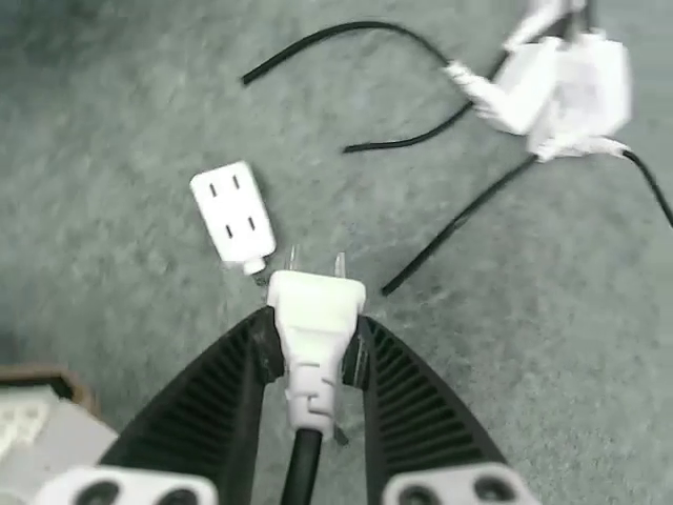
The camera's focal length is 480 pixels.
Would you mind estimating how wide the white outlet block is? Approximately 31 millimetres.
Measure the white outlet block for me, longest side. Approximately 57 millimetres.
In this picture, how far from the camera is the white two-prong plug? Approximately 127 millimetres.
